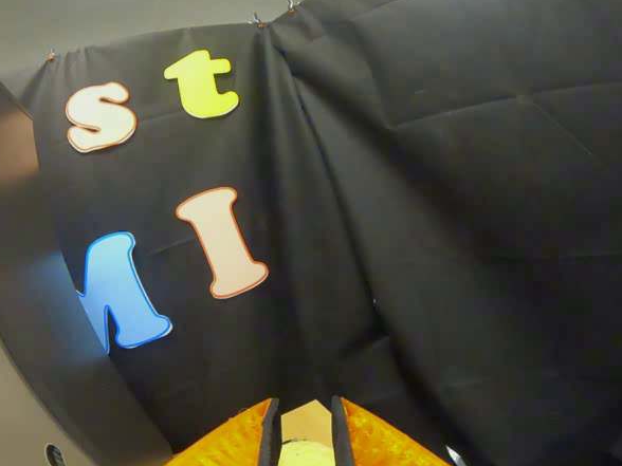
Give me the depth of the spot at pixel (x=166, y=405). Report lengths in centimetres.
71.3
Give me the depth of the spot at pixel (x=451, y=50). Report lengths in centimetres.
60.3
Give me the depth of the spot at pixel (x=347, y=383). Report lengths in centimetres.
95.8
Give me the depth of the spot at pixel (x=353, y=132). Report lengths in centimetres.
85.9
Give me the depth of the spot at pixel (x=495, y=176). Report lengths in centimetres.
63.5
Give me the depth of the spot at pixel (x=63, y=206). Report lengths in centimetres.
65.5
